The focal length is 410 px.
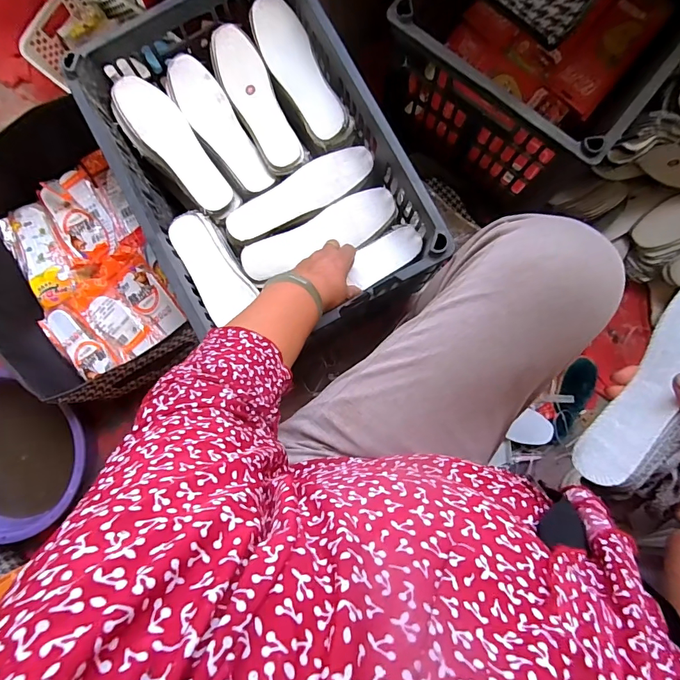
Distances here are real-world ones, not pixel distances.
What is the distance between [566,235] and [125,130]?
62.1cm

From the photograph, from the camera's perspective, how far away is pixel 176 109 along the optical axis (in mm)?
629

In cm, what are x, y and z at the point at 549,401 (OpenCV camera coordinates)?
(39.1, 11.6, 78.0)

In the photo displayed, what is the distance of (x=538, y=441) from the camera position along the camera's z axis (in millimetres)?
763

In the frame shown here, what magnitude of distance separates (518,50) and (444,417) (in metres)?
0.753

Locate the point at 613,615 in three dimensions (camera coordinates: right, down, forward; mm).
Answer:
(140, 141, 209)

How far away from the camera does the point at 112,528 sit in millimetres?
164

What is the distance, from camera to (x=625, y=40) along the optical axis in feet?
2.454

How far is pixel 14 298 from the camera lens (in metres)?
0.725

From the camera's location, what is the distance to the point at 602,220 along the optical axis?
0.752 m

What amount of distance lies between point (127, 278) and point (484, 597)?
769 millimetres

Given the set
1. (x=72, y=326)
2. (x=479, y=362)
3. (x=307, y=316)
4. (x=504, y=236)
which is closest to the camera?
(x=479, y=362)

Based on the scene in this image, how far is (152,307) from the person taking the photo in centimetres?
75.9

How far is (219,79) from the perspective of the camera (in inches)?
24.97

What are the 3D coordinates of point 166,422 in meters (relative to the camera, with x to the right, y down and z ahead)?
(-0.111, 0.053, 0.259)

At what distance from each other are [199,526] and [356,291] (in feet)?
1.416

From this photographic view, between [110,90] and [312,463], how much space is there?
62.0 cm

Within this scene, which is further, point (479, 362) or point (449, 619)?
point (479, 362)

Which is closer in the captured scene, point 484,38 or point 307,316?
point 307,316

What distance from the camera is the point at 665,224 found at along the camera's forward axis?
0.750m

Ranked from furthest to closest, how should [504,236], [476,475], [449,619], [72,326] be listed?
[72,326], [504,236], [476,475], [449,619]

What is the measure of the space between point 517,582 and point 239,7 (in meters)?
0.765

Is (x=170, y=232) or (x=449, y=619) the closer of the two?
(x=449, y=619)
